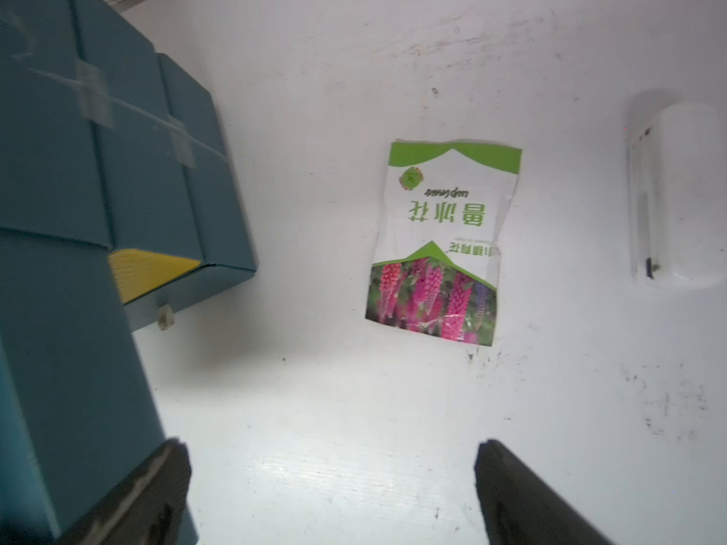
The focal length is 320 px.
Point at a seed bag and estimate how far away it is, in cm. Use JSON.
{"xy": [448, 192], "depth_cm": 26.4}
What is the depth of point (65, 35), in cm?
20.5
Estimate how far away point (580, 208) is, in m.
0.234
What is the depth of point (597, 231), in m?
0.229
